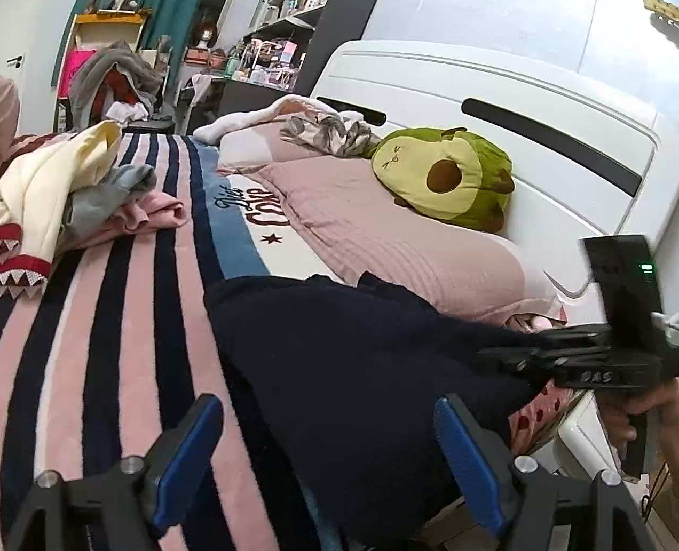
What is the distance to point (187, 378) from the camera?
0.818 ft

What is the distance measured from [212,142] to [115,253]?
83.4 cm

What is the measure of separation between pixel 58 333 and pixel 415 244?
1.499 ft

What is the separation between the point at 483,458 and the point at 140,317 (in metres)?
0.328

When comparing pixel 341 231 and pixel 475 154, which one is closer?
pixel 341 231

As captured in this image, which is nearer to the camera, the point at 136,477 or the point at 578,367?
the point at 136,477

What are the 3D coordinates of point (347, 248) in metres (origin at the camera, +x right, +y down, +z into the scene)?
(0.012, -0.040, 0.490)

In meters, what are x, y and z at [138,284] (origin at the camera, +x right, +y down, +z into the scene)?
(-0.236, 0.005, 0.335)

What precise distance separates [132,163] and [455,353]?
88.4 centimetres

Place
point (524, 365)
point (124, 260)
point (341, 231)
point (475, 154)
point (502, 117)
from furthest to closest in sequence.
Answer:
1. point (502, 117)
2. point (475, 154)
3. point (341, 231)
4. point (124, 260)
5. point (524, 365)

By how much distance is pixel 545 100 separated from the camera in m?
0.604

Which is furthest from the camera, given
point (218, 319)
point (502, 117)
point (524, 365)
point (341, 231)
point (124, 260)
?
point (502, 117)

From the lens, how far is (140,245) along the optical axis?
0.406 metres

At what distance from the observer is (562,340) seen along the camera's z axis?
23.5 centimetres

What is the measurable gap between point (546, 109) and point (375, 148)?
1.572 ft

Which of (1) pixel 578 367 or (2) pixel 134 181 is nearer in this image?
(1) pixel 578 367

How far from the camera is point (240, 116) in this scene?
41.33 inches

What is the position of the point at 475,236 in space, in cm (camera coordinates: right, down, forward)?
(24.6, -7.5, 55.5)

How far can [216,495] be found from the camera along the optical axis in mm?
171

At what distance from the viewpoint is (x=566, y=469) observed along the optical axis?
1.086ft

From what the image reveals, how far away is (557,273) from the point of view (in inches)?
23.22

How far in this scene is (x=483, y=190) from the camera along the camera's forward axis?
2.026 feet

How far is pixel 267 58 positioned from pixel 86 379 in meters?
2.293
